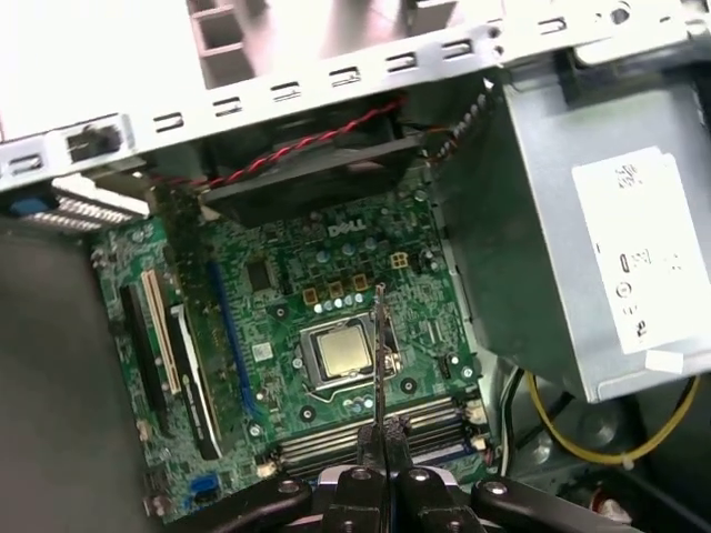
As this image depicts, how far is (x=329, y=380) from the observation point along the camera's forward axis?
12.22 inches

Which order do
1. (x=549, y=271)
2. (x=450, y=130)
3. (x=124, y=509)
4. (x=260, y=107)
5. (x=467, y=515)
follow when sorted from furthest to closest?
(x=124, y=509), (x=450, y=130), (x=549, y=271), (x=260, y=107), (x=467, y=515)

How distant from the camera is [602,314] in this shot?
0.177 m

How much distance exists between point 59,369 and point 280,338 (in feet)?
0.441

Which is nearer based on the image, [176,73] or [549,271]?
[549,271]

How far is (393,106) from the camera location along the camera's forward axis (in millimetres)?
175

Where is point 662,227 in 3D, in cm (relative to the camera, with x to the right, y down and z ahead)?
(12.6, -1.9, 17.8)

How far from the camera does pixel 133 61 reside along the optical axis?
0.327 m

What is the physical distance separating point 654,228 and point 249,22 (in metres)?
0.301

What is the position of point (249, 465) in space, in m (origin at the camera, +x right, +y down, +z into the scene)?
(-0.075, 0.138, 0.313)

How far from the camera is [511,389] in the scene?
31.0 cm

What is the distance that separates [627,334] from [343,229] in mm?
193

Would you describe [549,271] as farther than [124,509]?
No

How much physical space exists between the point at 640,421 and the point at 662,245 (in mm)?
203

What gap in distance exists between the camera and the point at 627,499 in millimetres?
266

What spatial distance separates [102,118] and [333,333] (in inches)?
7.79

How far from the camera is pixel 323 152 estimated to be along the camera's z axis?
0.571 feet

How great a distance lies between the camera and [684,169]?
17.9 cm

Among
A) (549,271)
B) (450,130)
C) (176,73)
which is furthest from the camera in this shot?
(176,73)

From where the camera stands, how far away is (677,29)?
166 mm

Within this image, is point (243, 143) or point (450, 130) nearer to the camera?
point (243, 143)

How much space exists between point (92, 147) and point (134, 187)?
0.080m

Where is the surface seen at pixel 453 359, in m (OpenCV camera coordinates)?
(0.072, 0.063, 0.318)
